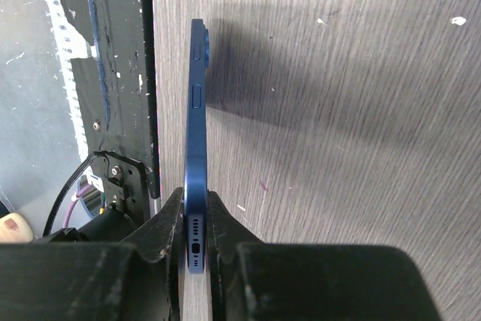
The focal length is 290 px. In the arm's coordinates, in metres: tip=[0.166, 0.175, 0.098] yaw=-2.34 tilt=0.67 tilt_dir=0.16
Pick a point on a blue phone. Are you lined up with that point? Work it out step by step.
Blue phone: pixel (195, 200)
Where the gripper would land if lowered vertically: (263, 134)
Error right in the image ≈ 0.024 m (measured in the arm's xy plane; from this camera angle, the point appears left of the landing spot)
Error up in the image ≈ 0.027 m (measured in the arm's xy plane; from this camera angle, the point appears below the landing spot)
Image right, in the arm's axes = (cos(yaw), sin(yaw)) = (cos(-2.34), sin(-2.34)) = (-0.696, -0.718)
Image up, in the arm's axes = (-sin(yaw), cos(yaw)) = (0.718, -0.696)
Move = error right × image right + error up × image up = 0.024 × (-0.696, -0.718) + 0.027 × (0.718, -0.696) = (0.003, -0.036) m
New position = tip + move = (0.166, 0.175) + (0.003, -0.036) = (0.169, 0.139) m
Distance to move = √(0.003² + (-0.036)²) = 0.036 m
Lined up (within 0.02 m)? 0.036 ≥ 0.02, so no
